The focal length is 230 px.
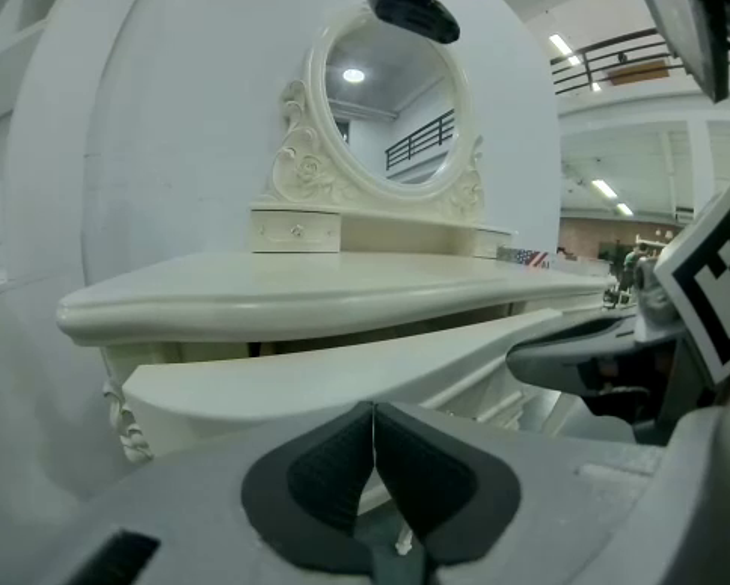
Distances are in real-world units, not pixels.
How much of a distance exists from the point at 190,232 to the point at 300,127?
353mm

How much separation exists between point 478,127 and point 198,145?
2.789 feet

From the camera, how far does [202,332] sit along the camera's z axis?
0.123m

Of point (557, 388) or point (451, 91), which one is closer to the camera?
point (557, 388)

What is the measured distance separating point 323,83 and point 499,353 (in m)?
0.658

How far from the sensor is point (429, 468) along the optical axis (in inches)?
2.59

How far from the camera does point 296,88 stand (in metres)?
0.418

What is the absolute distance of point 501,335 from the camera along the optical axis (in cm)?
16.0

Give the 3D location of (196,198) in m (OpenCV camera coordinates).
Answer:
(-0.388, -0.216, 0.437)

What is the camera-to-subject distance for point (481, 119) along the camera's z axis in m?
0.648

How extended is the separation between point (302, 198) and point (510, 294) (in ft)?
1.522

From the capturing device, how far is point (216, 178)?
17.43 inches

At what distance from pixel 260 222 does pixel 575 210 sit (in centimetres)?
742.9

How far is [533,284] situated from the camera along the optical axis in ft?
0.834

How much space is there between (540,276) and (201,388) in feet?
1.392

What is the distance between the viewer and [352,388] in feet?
0.382

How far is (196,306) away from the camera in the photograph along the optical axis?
0.398 feet

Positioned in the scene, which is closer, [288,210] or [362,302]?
[362,302]

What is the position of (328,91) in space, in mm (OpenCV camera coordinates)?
(-103, -535, 484)

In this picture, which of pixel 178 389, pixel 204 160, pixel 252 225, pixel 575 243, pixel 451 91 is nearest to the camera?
pixel 178 389

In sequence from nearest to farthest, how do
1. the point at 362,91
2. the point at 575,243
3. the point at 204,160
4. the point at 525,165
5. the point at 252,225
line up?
the point at 252,225 → the point at 204,160 → the point at 362,91 → the point at 525,165 → the point at 575,243

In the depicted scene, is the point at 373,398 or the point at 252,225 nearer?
the point at 373,398

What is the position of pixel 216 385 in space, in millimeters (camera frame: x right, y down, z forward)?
(-85, 52, 112)
